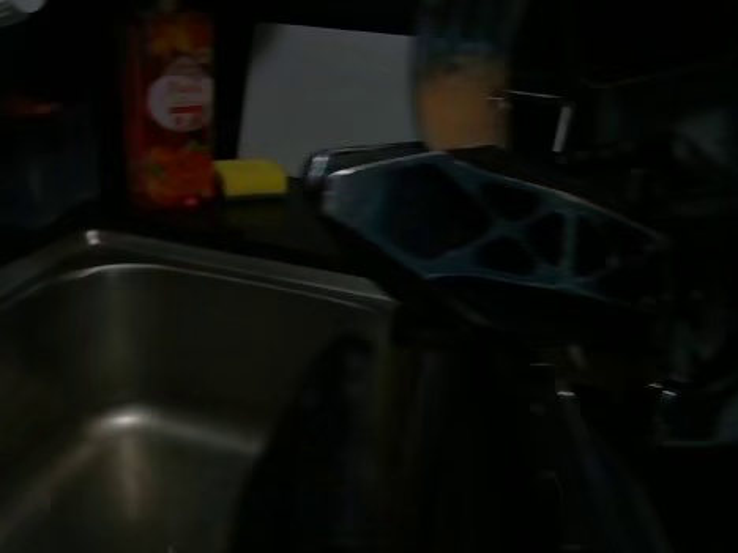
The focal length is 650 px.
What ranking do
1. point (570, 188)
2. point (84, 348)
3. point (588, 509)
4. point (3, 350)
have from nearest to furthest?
point (588, 509) → point (570, 188) → point (3, 350) → point (84, 348)

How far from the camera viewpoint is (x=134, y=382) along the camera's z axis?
630 millimetres

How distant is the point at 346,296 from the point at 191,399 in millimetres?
196

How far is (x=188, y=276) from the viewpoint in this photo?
61.1 centimetres

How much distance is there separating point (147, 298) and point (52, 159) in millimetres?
157

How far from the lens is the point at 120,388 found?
0.625m

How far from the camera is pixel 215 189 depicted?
28.16 inches

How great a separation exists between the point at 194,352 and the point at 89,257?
0.441 ft

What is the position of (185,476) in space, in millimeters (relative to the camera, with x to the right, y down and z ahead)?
(-175, 191, 613)

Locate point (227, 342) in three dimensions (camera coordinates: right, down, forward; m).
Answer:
(-0.137, 0.064, 0.624)

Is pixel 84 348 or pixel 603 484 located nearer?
pixel 603 484

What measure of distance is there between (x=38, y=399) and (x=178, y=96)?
313 millimetres

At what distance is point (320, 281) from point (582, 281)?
1.626 ft

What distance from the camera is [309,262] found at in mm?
623

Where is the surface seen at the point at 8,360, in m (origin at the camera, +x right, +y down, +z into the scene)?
(-0.298, 0.069, 0.525)

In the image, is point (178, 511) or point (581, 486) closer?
point (581, 486)

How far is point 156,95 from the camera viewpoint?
24.26 inches

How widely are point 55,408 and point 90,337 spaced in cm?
7.1

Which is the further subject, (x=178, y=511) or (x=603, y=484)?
(x=178, y=511)

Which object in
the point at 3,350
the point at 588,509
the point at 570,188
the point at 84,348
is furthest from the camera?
the point at 84,348

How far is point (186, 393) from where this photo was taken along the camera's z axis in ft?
2.116

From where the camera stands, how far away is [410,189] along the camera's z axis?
0.330 feet

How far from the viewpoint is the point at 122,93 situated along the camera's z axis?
63.5 centimetres
